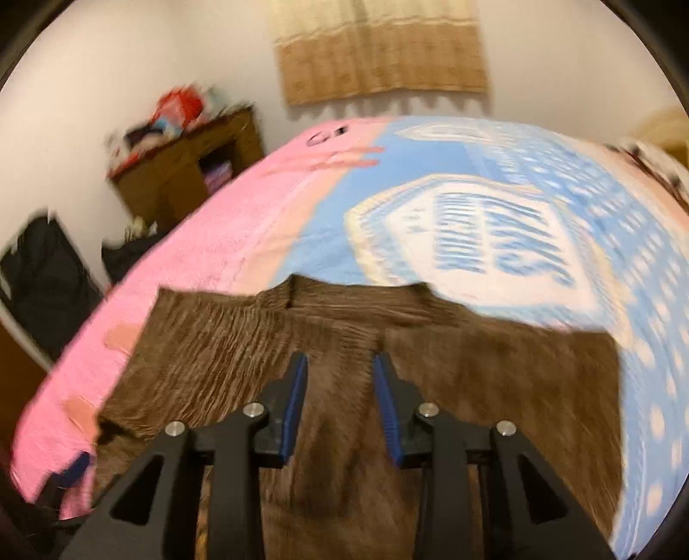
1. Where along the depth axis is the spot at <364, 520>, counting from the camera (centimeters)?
10.2 cm
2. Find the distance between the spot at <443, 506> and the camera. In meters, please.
0.038 m
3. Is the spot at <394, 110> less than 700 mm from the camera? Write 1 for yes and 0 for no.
0
